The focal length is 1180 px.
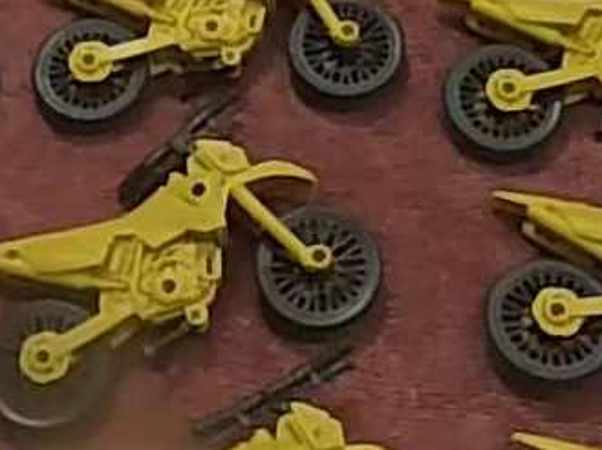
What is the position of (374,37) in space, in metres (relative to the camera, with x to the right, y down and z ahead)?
(0.024, -0.061, 0.381)

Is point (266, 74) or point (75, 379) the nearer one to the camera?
point (75, 379)

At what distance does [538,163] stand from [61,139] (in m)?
0.15

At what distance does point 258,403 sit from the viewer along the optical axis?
0.35 m

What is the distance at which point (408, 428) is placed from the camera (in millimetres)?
349

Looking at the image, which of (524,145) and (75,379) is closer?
(75,379)

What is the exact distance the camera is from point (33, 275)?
1.136 ft

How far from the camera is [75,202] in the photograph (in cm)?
37.1

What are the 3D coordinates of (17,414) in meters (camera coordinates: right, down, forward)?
(-0.081, 0.054, 0.339)

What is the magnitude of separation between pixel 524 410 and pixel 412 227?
0.06 metres

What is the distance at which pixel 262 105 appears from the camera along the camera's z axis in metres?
0.38

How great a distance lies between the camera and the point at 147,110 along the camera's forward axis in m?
0.38

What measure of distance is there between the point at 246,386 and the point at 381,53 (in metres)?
0.11

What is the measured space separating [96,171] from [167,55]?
0.143 feet

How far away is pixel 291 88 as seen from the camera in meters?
0.38

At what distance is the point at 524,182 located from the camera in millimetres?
380

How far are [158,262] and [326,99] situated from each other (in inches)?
3.18

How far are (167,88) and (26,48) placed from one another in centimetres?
5.0

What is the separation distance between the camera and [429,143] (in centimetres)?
38.3

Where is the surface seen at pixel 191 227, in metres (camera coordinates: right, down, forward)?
(-0.032, 0.001, 0.349)
